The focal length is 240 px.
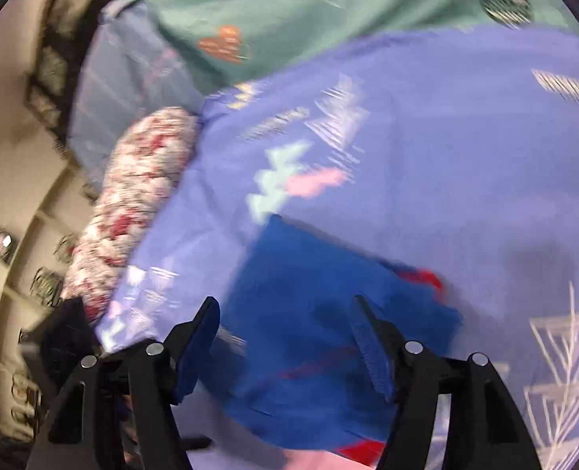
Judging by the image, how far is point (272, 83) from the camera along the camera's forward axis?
1.836ft

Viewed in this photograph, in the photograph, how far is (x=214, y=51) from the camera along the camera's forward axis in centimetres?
53.7

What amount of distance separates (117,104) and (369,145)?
1.074 meters

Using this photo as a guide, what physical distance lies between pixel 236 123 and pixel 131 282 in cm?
48.3

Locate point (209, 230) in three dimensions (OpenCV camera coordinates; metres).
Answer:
(-0.144, -0.009, 0.427)

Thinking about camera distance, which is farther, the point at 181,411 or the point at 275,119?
the point at 275,119

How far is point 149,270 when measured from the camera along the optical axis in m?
0.490

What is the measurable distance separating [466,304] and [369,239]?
11.8 cm

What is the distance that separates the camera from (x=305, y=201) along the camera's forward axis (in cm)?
32.6

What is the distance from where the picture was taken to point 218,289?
33.0 cm

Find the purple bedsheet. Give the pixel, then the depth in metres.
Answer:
(427, 137), 0.255 metres

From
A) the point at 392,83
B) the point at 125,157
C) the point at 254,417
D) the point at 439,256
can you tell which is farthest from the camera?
the point at 125,157

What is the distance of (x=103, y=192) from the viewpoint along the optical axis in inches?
28.41

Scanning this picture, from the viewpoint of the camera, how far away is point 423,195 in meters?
0.226

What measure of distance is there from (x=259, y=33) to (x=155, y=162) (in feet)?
1.516

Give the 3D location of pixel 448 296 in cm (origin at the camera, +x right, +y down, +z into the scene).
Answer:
(13.0, 4.9, 16.4)

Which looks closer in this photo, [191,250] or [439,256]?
[439,256]

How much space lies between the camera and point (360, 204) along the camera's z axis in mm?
270
